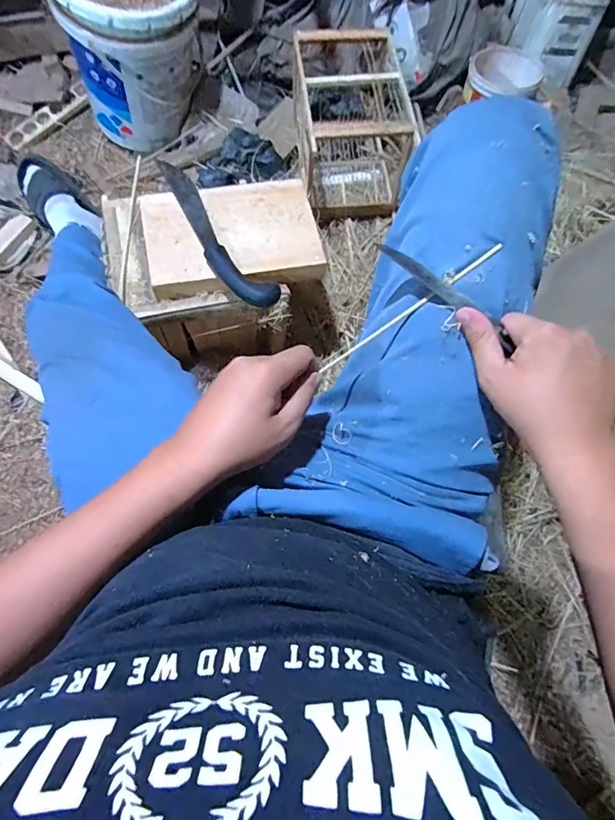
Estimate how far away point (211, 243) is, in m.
0.743
